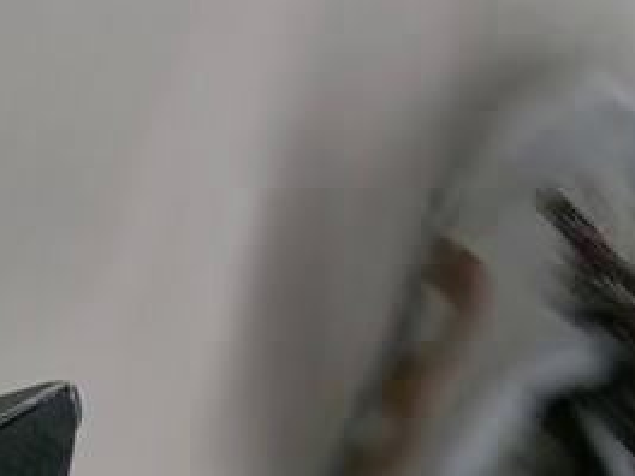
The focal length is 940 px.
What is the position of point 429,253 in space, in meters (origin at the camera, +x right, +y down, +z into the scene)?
(0.026, 0.004, 0.217)

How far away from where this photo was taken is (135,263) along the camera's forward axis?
0.197 m

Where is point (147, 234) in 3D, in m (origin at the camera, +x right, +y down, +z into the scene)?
(-0.036, 0.000, 0.200)

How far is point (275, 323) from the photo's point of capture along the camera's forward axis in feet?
0.660

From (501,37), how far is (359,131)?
48 mm

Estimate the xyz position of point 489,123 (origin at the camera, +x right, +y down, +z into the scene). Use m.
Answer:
(0.042, -0.027, 0.230)

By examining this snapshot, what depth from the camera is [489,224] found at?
8.25 inches

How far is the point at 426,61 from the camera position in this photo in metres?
0.229

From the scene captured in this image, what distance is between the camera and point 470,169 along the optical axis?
225 millimetres

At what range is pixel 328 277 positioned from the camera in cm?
20.8

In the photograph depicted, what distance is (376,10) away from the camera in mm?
230

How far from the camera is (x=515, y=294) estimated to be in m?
0.192

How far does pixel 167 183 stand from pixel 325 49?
5.1 cm

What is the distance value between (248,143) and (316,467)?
0.073 meters

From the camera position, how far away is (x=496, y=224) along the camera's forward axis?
208mm
